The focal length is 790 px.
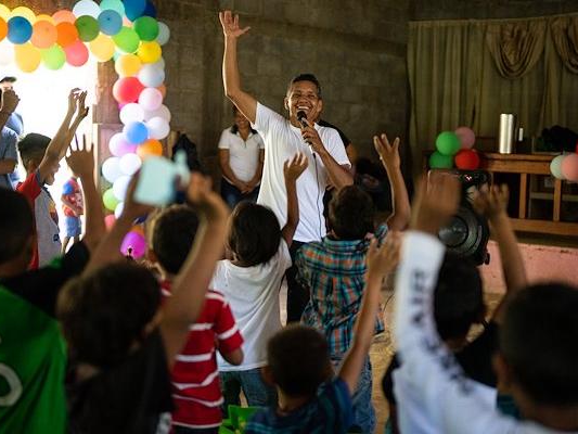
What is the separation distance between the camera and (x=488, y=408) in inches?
46.2

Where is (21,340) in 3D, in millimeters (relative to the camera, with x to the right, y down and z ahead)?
(-494, 227, 1442)

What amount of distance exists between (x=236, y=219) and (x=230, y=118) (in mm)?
5094

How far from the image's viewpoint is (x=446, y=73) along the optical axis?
9475mm

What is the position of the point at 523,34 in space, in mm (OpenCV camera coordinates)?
(2634, -2059, 9093)

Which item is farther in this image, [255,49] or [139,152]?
[255,49]

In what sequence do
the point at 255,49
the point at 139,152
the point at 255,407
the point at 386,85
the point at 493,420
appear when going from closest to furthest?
the point at 493,420 → the point at 255,407 → the point at 139,152 → the point at 255,49 → the point at 386,85

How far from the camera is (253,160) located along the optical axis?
245 inches

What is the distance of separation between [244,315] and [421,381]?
4.07ft

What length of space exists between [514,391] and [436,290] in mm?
422

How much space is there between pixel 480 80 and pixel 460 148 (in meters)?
2.22

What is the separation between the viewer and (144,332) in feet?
4.21

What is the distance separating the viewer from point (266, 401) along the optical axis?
244cm

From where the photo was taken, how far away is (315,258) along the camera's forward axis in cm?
237

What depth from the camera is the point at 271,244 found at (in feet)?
7.65

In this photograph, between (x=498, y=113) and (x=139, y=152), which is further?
(x=498, y=113)

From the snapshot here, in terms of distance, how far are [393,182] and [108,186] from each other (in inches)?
154

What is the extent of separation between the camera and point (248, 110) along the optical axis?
11.1 feet

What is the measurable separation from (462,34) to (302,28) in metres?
2.34

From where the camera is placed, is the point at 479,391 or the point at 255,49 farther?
the point at 255,49

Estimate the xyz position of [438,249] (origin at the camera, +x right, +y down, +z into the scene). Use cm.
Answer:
(23, 5, 122)

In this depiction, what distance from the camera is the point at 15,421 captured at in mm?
1444

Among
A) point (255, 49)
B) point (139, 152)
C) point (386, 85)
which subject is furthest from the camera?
point (386, 85)
